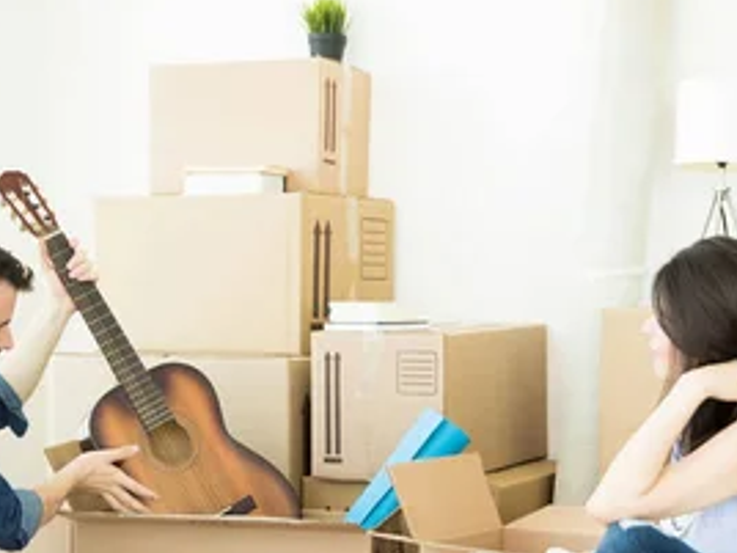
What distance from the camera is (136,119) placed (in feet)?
15.6

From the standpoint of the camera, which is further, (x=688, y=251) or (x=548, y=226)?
(x=548, y=226)

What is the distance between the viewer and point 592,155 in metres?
4.12

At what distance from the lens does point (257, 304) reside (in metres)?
3.84

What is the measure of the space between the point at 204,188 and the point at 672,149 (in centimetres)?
114

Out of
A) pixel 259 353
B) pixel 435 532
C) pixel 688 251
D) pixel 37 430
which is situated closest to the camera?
pixel 688 251

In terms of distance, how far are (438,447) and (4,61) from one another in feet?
6.39

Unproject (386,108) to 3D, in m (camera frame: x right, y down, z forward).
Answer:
(0.05, -0.44, 4.48)

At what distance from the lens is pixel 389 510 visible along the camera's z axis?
3273mm

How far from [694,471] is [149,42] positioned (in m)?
2.75

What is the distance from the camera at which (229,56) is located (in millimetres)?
4664

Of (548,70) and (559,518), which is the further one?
(548,70)

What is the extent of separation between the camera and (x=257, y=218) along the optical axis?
386 cm

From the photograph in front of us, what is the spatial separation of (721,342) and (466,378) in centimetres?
128

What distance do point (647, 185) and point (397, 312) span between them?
0.77m

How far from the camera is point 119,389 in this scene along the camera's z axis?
3453 mm

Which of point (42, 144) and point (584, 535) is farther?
point (42, 144)

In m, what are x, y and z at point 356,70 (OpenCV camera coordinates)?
(-0.03, -0.51, 4.30)

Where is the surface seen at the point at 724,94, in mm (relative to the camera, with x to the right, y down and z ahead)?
(791, -402, 3817)

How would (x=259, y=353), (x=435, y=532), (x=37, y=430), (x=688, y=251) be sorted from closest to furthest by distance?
(x=688, y=251) → (x=435, y=532) → (x=259, y=353) → (x=37, y=430)

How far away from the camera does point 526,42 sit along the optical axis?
434 centimetres

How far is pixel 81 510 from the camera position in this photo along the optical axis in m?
3.49

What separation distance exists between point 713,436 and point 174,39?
2.64 metres
